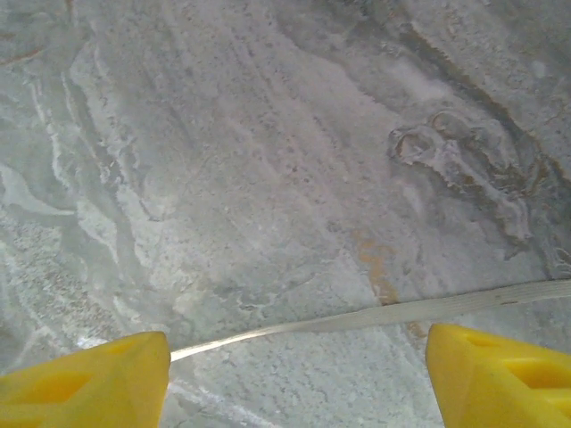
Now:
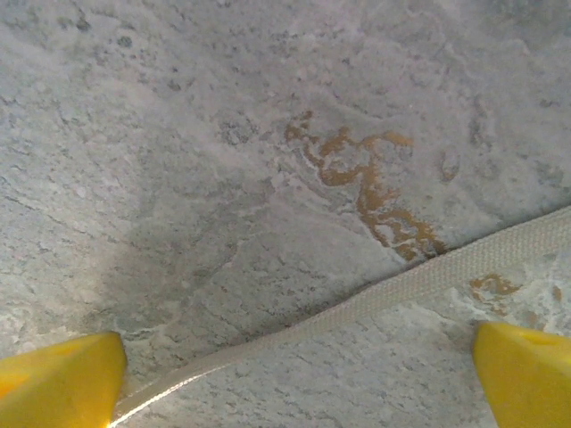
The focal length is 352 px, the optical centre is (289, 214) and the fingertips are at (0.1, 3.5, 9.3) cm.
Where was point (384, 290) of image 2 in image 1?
[372, 311]
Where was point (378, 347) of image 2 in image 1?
[359, 351]
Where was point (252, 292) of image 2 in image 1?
[312, 300]
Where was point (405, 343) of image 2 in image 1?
[372, 352]
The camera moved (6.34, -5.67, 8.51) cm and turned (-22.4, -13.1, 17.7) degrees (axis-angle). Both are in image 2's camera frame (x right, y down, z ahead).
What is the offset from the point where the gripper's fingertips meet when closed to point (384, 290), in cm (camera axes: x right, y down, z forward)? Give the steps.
Match in image 1: (372, 311)
Lens distortion: small
With the camera's turn undone = (372, 311) rotated by (22.4, 13.1, -17.7) degrees = (467, 129)
Shift in y = 129 − 290 = -161 px
Pixels from centre = 129 − 214 = -85 px
Depth = (focal length × move down − pixels from centre × move ahead) ÷ shift = (352 × (-5.67) − (-85) × 8.51) ÷ (-161) = (-1995.84 − (-723.35)) ÷ (-161) = -1272.49 ÷ (-161) = 7.9 cm
Right of the camera = (x − centre x) × depth ÷ focal length = (384 − 289) × 7.9 ÷ 352 = 2.1 cm
Down from the camera = (y − centre y) × depth ÷ focal length = (290 − 214) × 7.9 ÷ 352 = 1.7 cm
Offset = (right, down, depth) − fingertips = (2.1, 1.7, 7.9) − (0.1, 3.5, 9.3) = (2.0, -1.8, -1.4) cm
Between the fingers? no
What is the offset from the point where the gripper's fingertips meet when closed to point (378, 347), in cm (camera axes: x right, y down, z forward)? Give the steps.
Match in image 1: (359, 351)
Lens distortion: small
With the camera's turn undone = (359, 351) rotated by (22.4, 13.1, -17.7) degrees = (460, 173)
Shift in y = 173 − 347 = -174 px
Pixels from centre = 173 − 214 = -41 px
Depth = (focal length × move down − pixels from centre × move ahead) ÷ shift = (352 × (-5.67) − (-41) × 8.51) ÷ (-174) = (-1995.84 − (-348.91)) ÷ (-174) = -1646.93 ÷ (-174) = 9.5 cm
Right of the camera = (x − centre x) × depth ÷ focal length = (378 − 289) × 9.5 ÷ 352 = 2.4 cm
Down from the camera = (y − centre y) × depth ÷ focal length = (347 − 214) × 9.5 ÷ 352 = 3.6 cm
Offset = (right, down, depth) − fingertips = (2.4, 3.6, 9.5) − (0.1, 3.5, 9.3) = (2.3, 0.1, 0.2) cm
Between the fingers? maybe
